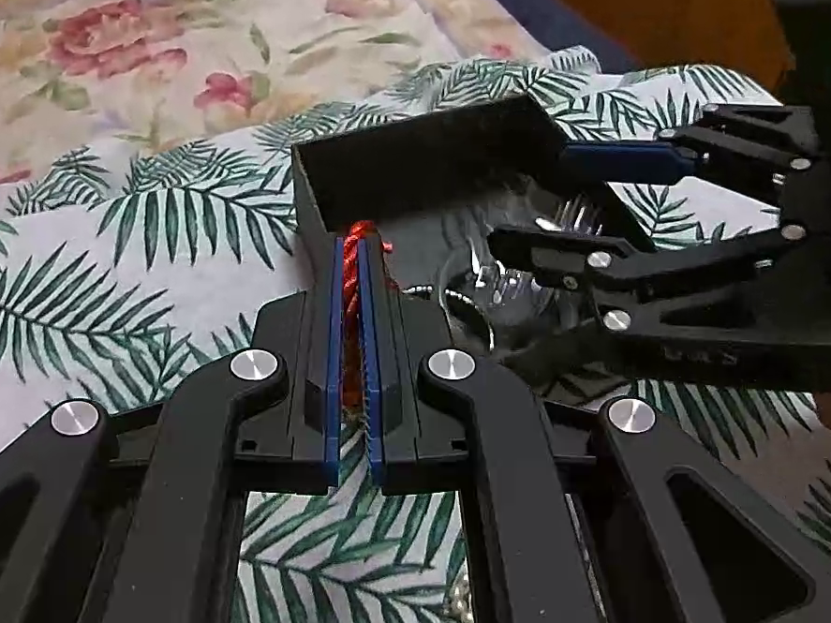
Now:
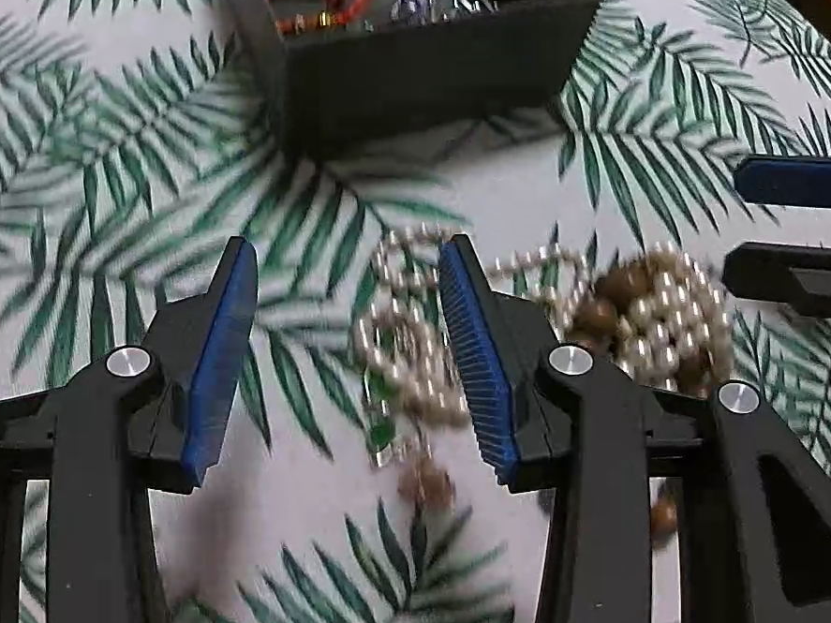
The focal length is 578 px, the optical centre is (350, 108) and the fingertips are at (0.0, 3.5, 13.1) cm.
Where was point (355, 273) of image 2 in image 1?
[448, 541]
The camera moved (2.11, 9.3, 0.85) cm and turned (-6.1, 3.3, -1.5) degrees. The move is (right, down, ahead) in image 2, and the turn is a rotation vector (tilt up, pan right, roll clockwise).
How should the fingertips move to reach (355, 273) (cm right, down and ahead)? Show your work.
In image 1: (448, 541)
Lens distortion: too large to triangulate
Depth ≈ 18.1 cm
Right of the camera = (x - centre x) * depth / focal length = (355 - 350) * 18.1 / 578 = 0.2 cm
Down from the camera = (y - centre y) * depth / focal length = (273 - 108) * 18.1 / 578 = 5.2 cm
Offset = (right, down, depth) - fingertips = (0.2, 5.2, 18.1) - (0.0, 3.5, 13.1) = (0.2, 1.7, 5.0) cm
Would closing now pinch that exact spot? no
